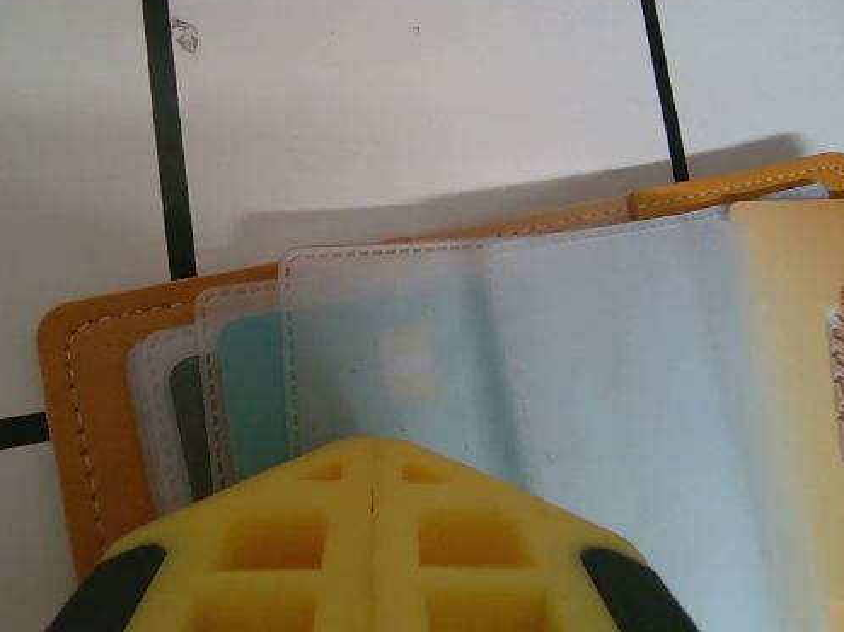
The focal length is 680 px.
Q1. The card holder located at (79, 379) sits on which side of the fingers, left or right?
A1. From what I can see, left.

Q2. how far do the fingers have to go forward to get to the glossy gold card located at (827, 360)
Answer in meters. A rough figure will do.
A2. 0.04 meters forward.

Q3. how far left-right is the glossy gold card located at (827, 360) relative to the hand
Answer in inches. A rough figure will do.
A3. For the glossy gold card located at (827, 360): 3 inches to the right.

